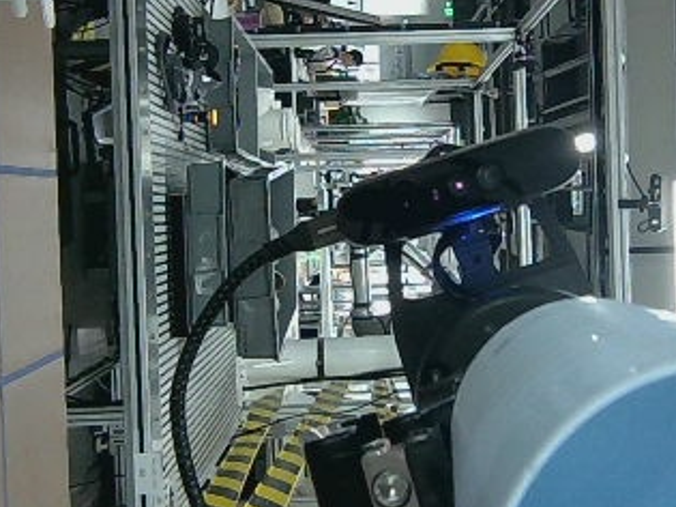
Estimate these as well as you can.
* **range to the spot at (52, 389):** 1.33 m
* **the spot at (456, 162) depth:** 0.34 m
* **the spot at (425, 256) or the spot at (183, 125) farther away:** the spot at (183, 125)
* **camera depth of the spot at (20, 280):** 1.22 m
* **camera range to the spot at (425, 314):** 0.33 m
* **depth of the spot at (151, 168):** 2.13 m
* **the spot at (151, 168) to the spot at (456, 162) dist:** 1.85 m
